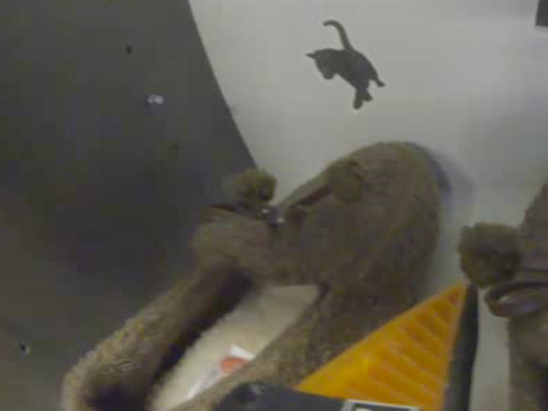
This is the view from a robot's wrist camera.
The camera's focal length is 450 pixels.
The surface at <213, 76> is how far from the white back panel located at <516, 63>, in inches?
~7 in

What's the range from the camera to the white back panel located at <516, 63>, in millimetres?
~169 mm

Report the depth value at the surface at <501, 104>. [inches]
~7 in

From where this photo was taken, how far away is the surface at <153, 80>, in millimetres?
~225 mm

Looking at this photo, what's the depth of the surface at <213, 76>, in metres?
~0.26 m

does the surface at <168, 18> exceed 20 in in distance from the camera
No

